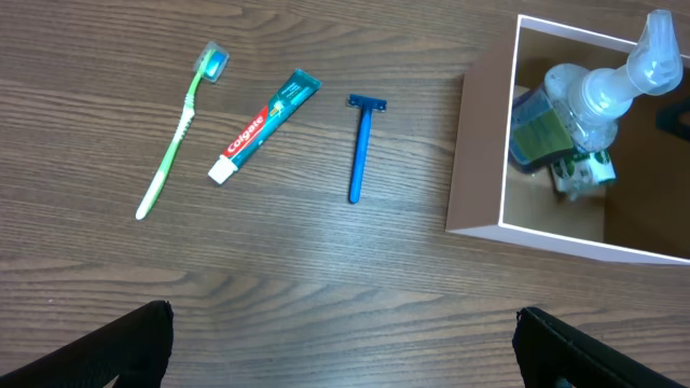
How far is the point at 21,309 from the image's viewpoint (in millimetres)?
306

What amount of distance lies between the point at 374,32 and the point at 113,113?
0.285m

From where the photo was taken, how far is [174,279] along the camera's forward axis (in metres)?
0.326

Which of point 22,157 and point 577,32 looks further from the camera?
point 22,157

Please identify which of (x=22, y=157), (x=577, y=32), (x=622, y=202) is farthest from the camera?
(x=622, y=202)

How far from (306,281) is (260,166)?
12.3 centimetres

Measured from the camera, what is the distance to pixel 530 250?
37.4 centimetres

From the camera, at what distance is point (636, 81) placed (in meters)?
0.238

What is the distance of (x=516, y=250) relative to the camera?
372mm

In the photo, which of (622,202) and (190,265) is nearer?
(190,265)

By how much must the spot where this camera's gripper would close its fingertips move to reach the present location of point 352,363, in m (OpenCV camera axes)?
(0.006, 0.128, 0.239)

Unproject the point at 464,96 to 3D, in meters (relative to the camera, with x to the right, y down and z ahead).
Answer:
(0.130, -0.109, 0.385)

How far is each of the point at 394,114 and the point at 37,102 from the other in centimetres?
35.4

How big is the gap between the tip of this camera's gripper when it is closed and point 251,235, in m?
0.262

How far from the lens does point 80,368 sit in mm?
64

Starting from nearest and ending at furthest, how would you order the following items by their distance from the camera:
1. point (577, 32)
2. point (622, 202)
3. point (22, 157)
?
1. point (577, 32)
2. point (22, 157)
3. point (622, 202)

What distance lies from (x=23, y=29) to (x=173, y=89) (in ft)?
0.511

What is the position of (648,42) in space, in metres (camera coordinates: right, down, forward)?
(0.201, -0.101, 0.230)

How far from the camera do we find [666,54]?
0.228m

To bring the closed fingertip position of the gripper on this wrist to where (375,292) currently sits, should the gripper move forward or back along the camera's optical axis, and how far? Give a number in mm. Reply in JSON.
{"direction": "forward", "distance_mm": 252}

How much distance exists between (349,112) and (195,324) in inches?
10.14

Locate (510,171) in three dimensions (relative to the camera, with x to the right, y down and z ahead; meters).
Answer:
(0.181, -0.025, 0.384)

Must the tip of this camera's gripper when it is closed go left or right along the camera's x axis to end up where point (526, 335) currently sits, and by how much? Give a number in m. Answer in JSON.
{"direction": "right", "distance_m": 0.048}

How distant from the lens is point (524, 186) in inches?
15.12

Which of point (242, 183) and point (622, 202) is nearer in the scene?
point (242, 183)

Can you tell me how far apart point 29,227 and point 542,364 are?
41.1 cm

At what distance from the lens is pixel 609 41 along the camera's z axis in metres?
0.306
